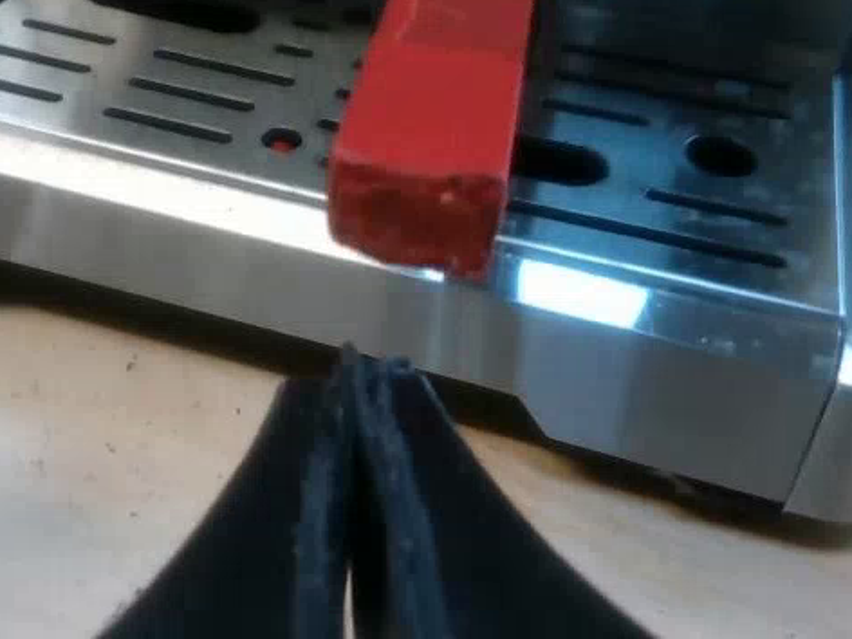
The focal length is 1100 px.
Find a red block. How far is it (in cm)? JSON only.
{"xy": [423, 150], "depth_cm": 13.3}
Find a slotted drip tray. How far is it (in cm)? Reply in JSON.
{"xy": [679, 168], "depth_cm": 28.5}
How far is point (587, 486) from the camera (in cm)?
27.8
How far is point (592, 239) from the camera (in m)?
0.264
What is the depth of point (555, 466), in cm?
28.3
